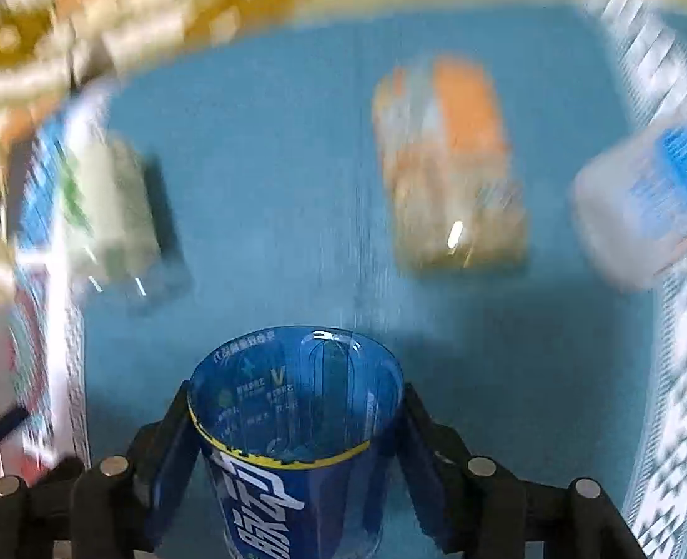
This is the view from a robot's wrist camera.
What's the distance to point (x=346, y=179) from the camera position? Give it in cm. Roughly 20.4 centimetres
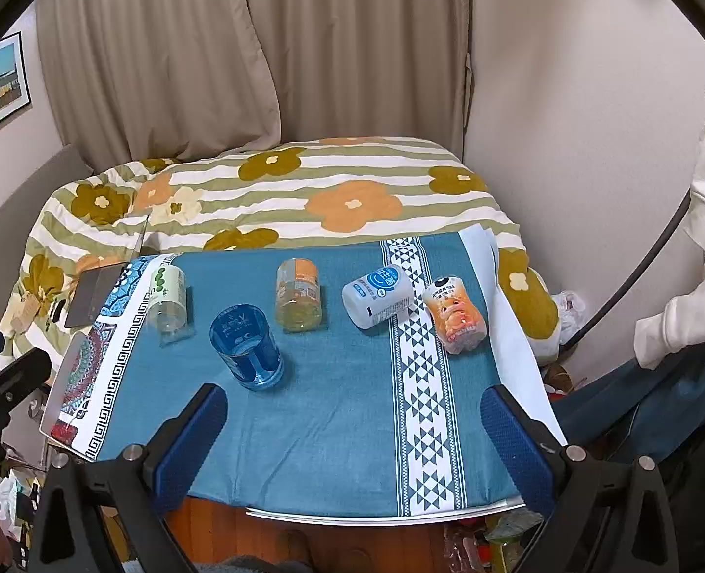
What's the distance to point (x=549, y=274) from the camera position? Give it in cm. Roughly 83.0 centimetres
